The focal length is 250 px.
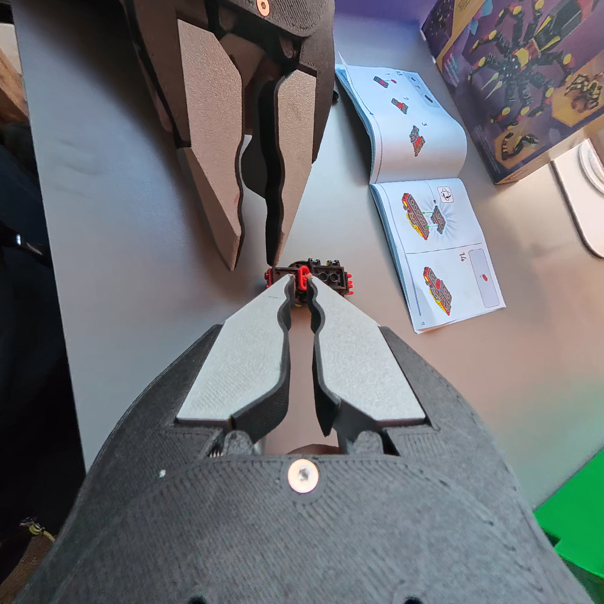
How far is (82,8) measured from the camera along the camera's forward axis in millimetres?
185

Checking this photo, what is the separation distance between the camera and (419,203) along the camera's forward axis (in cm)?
22.6

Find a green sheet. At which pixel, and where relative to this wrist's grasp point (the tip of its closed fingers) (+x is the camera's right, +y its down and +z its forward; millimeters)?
(581, 522), offset (194, 167, 22)

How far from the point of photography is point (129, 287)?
156 mm

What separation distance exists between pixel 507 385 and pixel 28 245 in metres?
0.378

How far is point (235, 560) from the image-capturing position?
1.57 inches

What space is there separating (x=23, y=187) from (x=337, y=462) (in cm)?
27.9

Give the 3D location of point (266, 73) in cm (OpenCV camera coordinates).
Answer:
(-1.9, -12.1, 13.4)

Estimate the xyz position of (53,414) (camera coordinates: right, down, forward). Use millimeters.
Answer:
(-196, 89, 200)

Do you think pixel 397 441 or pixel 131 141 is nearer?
pixel 397 441

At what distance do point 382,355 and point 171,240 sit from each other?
0.503ft

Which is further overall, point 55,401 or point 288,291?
point 55,401

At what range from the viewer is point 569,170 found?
0.990ft

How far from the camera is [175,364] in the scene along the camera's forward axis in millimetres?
79

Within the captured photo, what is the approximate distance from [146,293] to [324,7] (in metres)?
0.176

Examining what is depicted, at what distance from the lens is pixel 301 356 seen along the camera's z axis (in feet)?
0.575

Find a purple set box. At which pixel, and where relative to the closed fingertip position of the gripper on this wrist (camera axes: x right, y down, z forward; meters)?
(522, 81), offset (0.194, -0.178, 0.069)

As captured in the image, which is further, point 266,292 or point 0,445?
point 0,445

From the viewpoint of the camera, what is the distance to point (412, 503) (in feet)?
0.152
